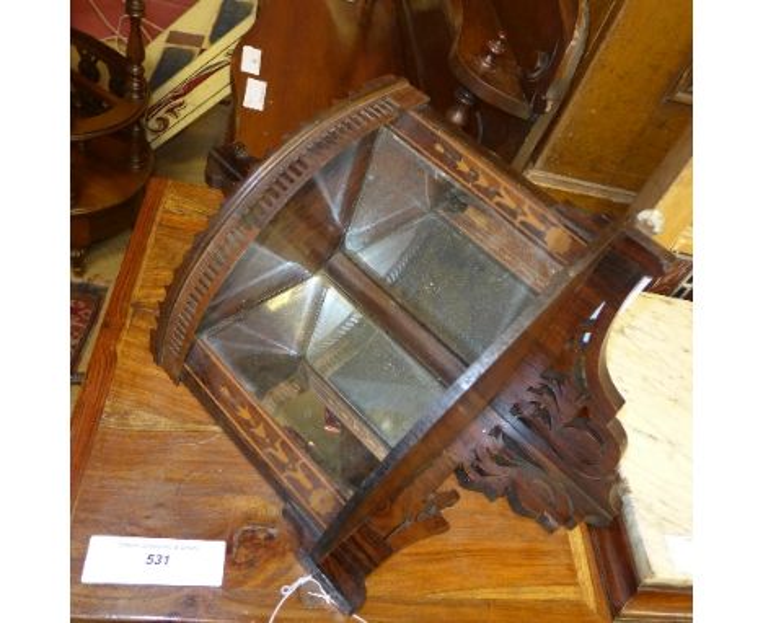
Of the two, the curved wooden top and the spot at <592, 434>, which one is farther back? Answer in a sentence. Answer: Seen from the camera, of the curved wooden top and the spot at <592, 434> the further one is the spot at <592, 434>.
I'd like to know the distance between the spot at <339, 323> and the curved wooden top seen at <266, 206>. Answer in cm. Answer in a sentence. Answer: The distance of the spot at <339, 323> from the curved wooden top seen at <266, 206> is about 18.5 centimetres.
If I'm looking through this camera, how far away is the white paper tag seen at <154, 561> in cm? Answer in a sentence. Answer: The depth of the white paper tag seen at <154, 561> is 77.3 centimetres.
Range to the spot at <313, 406> in cm? Answer in a sentence. Answer: The distance between the lens and the spot at <313, 406> is 83.1 centimetres.
Please verify whether the lens is less than 70 centimetres from the spot at <339, 323>. Answer yes or no. Answer: No
Find the depth of the spot at <564, 447>. Answer in cm. Answer in a sentence. Answer: From the viewpoint of this photo, the spot at <564, 447> is 88.2 centimetres away.
The white paper tag seen at <154, 561> from the spot at <592, 434>, distance in cm? Answer in a sentence. Answer: The distance from the white paper tag seen at <154, 561> to the spot at <592, 434> is 36.6 centimetres.
